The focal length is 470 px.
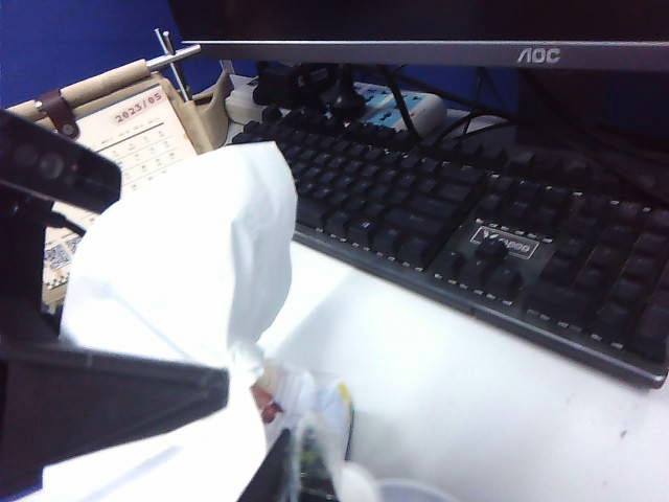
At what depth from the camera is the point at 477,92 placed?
0.472 m

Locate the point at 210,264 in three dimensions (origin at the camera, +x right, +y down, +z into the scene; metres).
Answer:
(-0.041, 0.005, 0.152)

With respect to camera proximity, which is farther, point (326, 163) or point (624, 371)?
point (326, 163)

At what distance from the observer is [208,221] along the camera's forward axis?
0.156m

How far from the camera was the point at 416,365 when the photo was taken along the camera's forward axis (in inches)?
12.00

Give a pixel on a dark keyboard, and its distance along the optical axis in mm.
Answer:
(460, 229), 332 mm

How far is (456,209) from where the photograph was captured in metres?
0.336

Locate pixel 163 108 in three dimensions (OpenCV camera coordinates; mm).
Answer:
(-147, -117, 396)

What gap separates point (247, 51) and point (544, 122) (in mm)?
244

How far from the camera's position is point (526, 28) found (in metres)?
0.276

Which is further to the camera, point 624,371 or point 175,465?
point 624,371

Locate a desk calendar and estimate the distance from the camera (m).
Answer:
[116, 135], 0.390 m

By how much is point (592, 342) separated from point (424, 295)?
115 mm

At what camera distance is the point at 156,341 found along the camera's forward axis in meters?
0.147

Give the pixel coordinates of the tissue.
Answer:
(188,272)

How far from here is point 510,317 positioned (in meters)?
0.285

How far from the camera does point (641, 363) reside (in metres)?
0.244

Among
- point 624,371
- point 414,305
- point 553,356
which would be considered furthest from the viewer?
point 414,305

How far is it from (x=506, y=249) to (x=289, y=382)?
16.1 centimetres

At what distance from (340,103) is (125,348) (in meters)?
0.380
